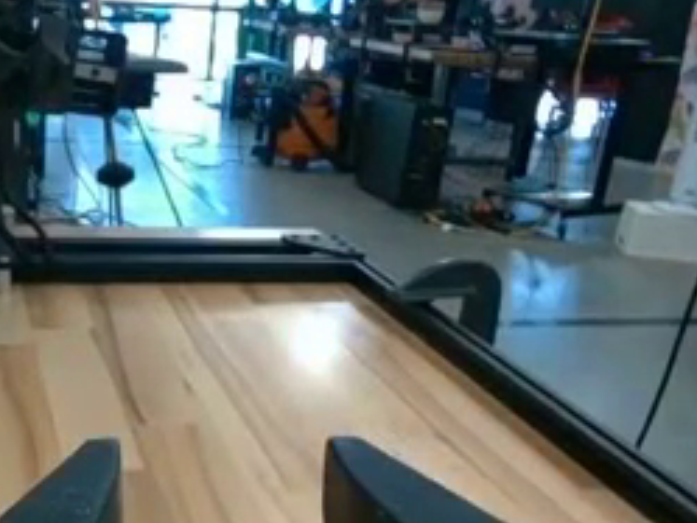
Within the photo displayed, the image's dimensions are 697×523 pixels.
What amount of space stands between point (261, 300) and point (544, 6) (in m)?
5.20

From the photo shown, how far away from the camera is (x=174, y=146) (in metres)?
5.79

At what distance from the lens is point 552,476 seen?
545mm

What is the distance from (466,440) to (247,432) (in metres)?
0.13

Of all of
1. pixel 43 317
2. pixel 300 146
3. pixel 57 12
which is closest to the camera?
pixel 57 12

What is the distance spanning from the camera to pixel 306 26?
5.65 meters

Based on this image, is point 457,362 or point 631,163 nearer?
point 457,362

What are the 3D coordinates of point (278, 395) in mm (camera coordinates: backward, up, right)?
(-592, -87, -46)

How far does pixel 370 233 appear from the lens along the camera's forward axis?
15.518 feet

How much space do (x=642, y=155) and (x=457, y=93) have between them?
3.751ft

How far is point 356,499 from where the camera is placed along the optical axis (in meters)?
0.09

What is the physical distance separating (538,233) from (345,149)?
138.8 centimetres

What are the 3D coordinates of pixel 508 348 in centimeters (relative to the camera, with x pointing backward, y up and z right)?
(-343.7, -31.4, 54.6)

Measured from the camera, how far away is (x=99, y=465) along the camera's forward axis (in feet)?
0.30

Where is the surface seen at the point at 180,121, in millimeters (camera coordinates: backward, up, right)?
(-5854, 900, -1083)

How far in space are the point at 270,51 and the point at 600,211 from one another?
7.055 feet

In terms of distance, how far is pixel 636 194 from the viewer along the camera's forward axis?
19.128 ft

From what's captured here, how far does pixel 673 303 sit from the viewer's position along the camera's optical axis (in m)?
4.29

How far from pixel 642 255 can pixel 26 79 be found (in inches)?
191.07

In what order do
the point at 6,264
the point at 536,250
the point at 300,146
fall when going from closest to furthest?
1. the point at 6,264
2. the point at 536,250
3. the point at 300,146

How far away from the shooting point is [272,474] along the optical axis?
19.39 inches

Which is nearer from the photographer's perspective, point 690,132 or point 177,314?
point 177,314

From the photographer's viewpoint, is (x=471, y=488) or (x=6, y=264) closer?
(x=471, y=488)
